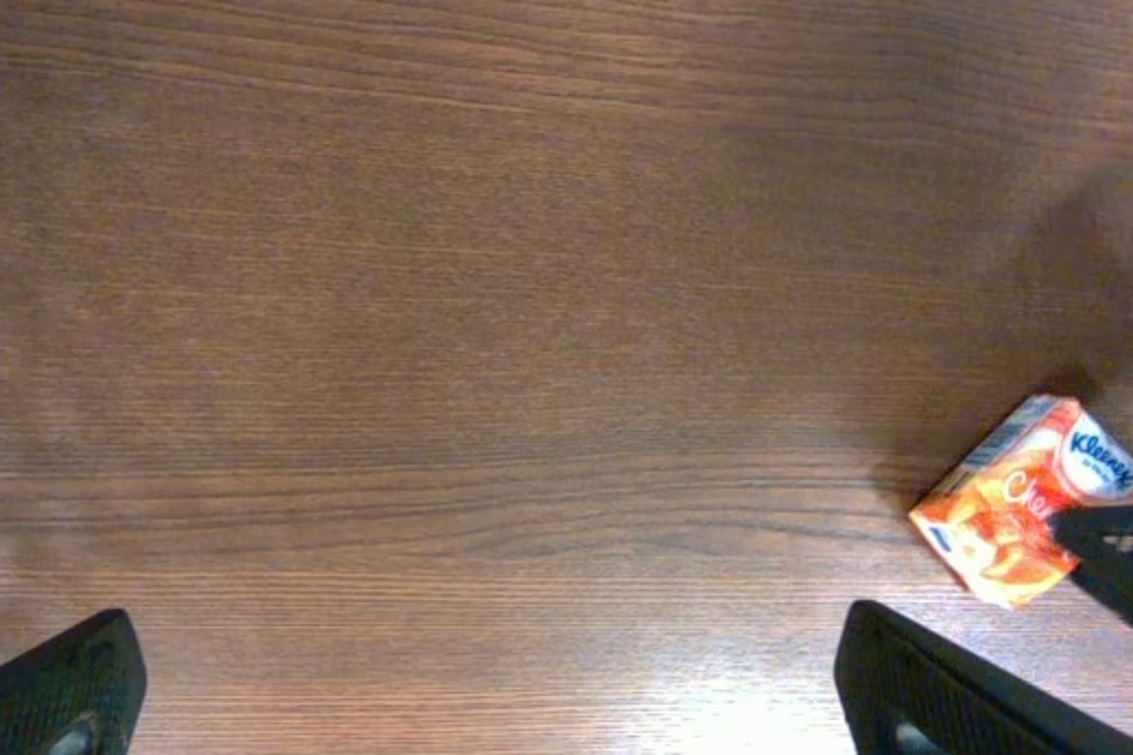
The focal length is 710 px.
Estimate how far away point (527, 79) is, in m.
0.264
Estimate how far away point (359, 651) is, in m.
0.272
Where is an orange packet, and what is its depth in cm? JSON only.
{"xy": [1048, 465], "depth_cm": 27.4}
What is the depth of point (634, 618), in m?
0.285
